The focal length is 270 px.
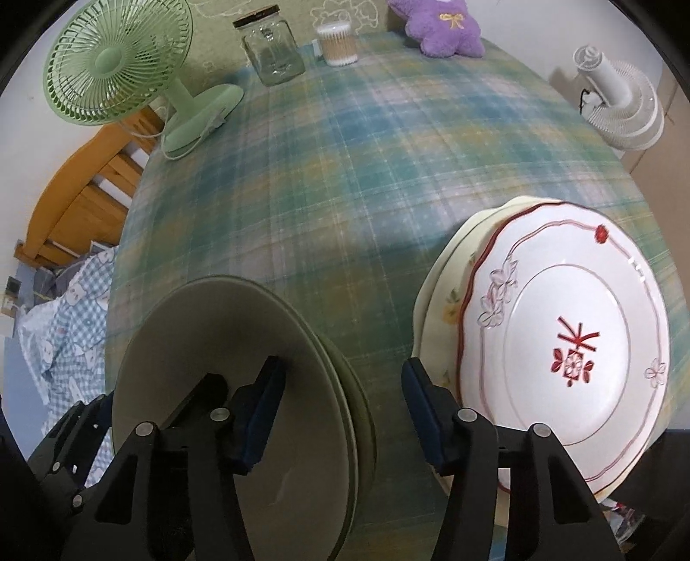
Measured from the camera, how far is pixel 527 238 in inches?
4.65

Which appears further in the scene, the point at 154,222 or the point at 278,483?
the point at 154,222

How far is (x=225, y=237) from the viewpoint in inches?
8.85

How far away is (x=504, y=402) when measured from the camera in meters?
0.11

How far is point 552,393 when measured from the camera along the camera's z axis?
11.1 cm

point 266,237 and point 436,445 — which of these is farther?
point 266,237

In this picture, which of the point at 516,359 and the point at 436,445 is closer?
the point at 436,445

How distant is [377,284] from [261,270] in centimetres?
9.2

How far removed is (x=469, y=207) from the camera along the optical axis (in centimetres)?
18.5

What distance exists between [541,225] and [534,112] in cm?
24.2

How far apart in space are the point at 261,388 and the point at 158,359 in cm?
6.8

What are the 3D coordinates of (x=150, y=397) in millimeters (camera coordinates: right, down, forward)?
(-103, 54, 107)

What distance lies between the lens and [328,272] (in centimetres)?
19.2

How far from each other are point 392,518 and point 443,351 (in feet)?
0.41

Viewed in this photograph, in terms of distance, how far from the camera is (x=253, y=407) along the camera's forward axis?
0.260 feet

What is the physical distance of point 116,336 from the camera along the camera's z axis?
0.23 meters

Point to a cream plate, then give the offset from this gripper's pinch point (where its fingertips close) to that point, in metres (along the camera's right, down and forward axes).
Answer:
[443, 297], offset (0.050, -0.036, -0.001)

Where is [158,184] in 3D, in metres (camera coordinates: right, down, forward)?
(-0.270, -0.163, 0.294)
